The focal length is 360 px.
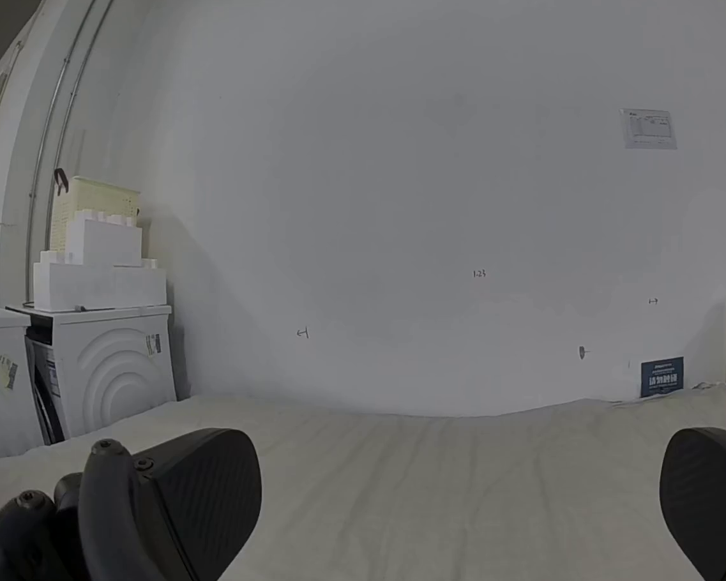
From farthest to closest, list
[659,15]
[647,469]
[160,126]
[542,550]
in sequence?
[160,126] > [659,15] > [647,469] > [542,550]

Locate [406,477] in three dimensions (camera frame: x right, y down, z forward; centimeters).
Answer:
(7.4, 40.9, 73.0)

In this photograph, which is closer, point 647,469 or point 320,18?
point 647,469

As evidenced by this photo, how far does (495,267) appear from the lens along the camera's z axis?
1104 mm

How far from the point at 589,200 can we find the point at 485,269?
429 mm

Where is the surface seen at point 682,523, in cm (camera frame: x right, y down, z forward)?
(7.0, 6.1, 5.1)

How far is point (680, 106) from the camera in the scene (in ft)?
2.770

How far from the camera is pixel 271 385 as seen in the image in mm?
1376

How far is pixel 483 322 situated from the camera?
1.119m

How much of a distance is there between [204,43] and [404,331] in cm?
175.8

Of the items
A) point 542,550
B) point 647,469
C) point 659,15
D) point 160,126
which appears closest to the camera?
point 542,550

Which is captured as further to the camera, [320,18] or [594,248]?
[320,18]

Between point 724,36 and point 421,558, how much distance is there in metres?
2.105

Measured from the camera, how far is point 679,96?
2.765 feet

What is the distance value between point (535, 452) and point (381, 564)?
47.8cm

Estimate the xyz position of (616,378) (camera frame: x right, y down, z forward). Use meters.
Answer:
(0.816, 0.320, 0.975)

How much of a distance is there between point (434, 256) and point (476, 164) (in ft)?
1.135

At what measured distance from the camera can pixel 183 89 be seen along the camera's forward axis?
1.553m

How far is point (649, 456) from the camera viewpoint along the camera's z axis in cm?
56.7

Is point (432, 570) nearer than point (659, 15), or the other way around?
point (432, 570)

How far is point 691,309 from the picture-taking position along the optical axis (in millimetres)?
876

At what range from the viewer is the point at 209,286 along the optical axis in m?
1.471

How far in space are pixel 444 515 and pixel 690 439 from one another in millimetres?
629
